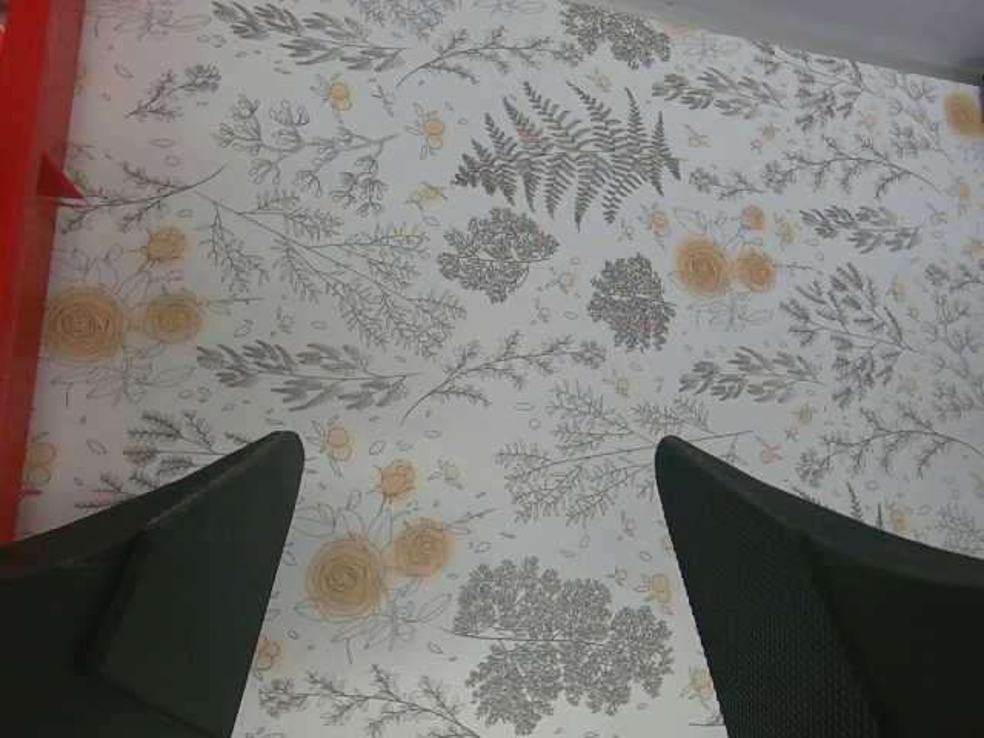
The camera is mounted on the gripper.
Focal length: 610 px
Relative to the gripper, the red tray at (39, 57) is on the left.
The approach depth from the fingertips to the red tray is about 7 inches.
